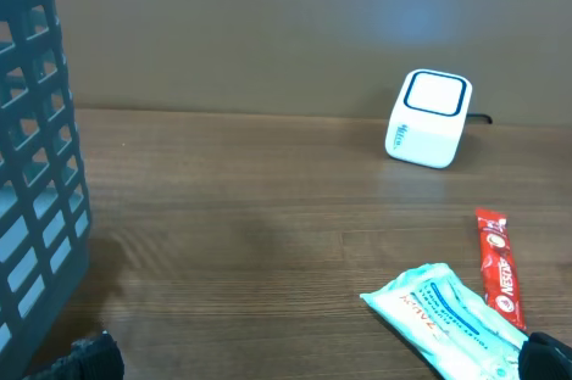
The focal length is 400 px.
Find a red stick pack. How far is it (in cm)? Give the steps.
Location: (499, 269)
Opposite edges: (482, 272), (515, 266)
Size in the image = √((515 - 482)² + (272 - 266)²) = 34 px
True size ≈ 3.2 cm
Depth = focal length × true size / size in the image = 400 × 3.2 / 34 = 37.6 cm
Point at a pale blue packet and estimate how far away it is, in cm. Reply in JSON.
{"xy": [468, 342], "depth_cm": 26.7}
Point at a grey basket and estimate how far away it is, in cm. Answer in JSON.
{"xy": [11, 194], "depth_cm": 21.2}
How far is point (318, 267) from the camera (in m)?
0.349
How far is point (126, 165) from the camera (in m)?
0.459
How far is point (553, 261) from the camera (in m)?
0.381
